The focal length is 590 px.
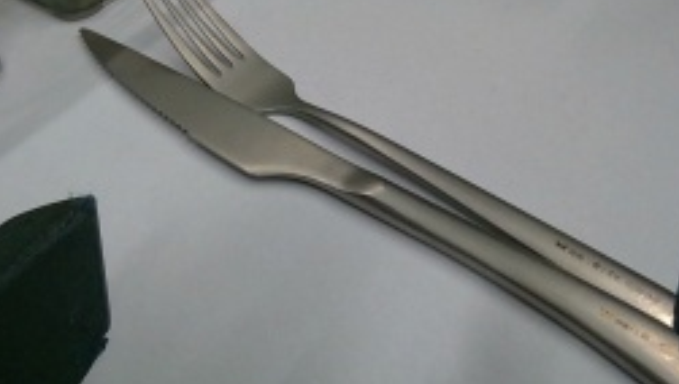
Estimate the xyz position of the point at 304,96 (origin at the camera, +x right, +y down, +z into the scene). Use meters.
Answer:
(-0.012, -0.033, 0.203)

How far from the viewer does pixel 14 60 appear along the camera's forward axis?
203 mm

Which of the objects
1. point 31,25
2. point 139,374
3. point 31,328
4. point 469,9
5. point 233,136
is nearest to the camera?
point 31,328

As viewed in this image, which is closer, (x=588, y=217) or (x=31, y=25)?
(x=588, y=217)

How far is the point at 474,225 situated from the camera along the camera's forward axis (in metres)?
0.167

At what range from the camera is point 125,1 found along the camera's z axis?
0.753ft

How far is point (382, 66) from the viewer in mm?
215

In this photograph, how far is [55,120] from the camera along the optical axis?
18.7cm

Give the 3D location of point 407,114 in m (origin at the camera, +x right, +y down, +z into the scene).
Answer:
(0.023, -0.026, 0.200)

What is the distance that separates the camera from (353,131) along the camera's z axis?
189 millimetres

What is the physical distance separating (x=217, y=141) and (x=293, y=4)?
0.277ft

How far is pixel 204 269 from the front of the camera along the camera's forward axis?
6.19 inches

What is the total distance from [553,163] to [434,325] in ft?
0.242

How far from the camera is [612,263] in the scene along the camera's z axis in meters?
0.164

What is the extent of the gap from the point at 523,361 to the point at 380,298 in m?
0.039

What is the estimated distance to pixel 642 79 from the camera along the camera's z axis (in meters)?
0.221

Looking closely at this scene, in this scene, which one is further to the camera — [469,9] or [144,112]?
[469,9]

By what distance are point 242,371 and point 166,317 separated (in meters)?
0.024

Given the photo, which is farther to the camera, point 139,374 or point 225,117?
point 225,117

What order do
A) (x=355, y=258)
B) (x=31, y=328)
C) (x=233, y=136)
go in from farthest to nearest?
(x=233, y=136)
(x=355, y=258)
(x=31, y=328)

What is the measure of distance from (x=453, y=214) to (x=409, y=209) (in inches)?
0.50

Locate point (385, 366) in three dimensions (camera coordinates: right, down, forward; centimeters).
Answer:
(1.1, 4.2, 14.3)

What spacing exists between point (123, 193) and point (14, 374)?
0.109 m
